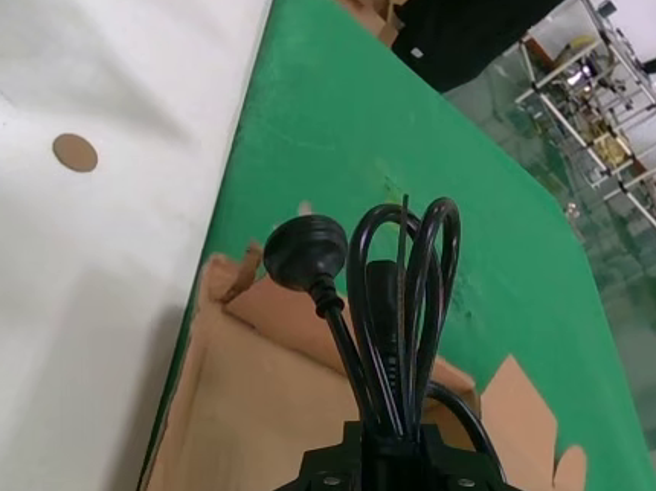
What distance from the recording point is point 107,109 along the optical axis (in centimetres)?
37.8

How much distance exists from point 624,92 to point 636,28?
0.534 meters

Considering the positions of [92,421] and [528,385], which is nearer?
[92,421]

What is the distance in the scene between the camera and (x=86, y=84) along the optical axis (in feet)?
1.231

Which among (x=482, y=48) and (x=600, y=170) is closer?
(x=482, y=48)

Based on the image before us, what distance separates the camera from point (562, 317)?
701mm

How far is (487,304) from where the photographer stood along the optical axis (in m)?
0.587

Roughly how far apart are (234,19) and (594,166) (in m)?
4.465

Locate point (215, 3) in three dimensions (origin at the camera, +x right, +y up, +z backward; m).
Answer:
(-0.099, 0.215, -0.527)

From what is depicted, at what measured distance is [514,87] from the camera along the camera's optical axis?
14.314 ft

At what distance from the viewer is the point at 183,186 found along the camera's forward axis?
0.390 meters

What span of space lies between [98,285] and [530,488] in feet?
1.115

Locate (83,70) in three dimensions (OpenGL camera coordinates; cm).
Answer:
(-15.5, 11.1, -38.0)

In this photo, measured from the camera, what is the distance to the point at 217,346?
0.334 metres

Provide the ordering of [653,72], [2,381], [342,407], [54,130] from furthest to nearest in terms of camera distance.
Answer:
[653,72], [342,407], [54,130], [2,381]

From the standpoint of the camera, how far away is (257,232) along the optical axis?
0.408 metres

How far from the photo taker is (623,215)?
456.4 centimetres

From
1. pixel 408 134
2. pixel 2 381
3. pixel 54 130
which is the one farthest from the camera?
pixel 408 134

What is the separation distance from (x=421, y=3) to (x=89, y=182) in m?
1.893

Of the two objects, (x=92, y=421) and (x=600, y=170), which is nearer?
(x=92, y=421)

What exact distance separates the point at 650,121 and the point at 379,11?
149.24 inches

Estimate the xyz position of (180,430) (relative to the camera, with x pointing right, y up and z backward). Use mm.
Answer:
(-70, -89, -292)

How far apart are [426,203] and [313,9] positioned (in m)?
0.247
